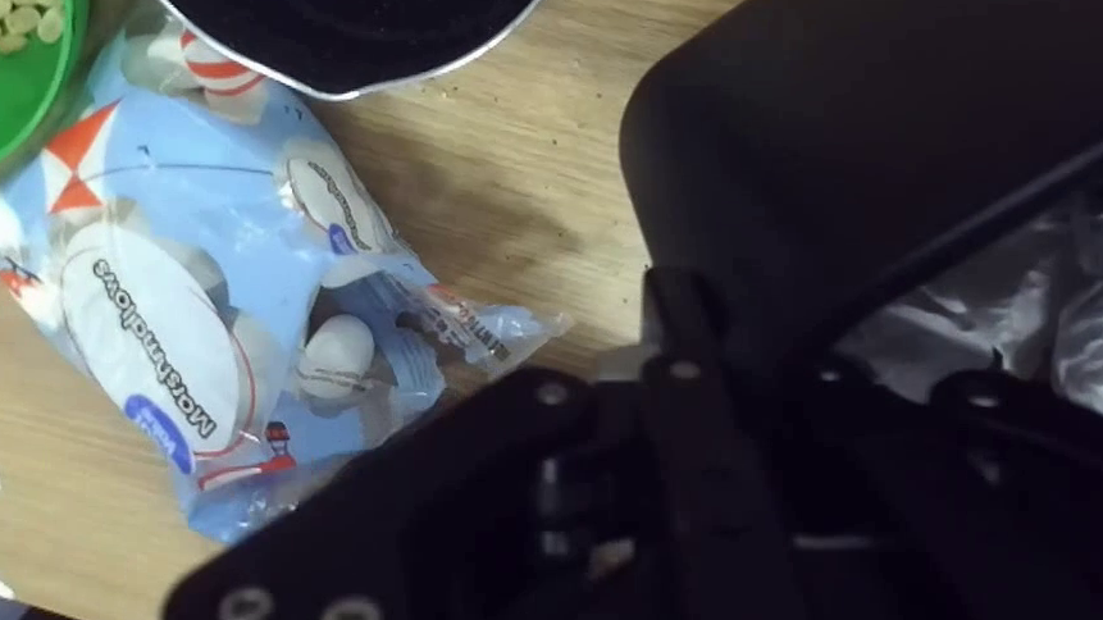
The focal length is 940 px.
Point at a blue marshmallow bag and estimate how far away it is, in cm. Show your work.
Pixel: (186, 231)
Edges: (126, 414), (349, 169)
Size in the image = √((349 − 126)² + (414 − 169)²) = 331 px
Physical size ≈ 12.6 cm
Depth = focal length × physical size ÷ size in the image = 940 × 12.6 ÷ 331 = 35.8 cm
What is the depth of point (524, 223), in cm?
40.4
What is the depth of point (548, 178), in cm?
39.6
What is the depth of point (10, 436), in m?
0.471
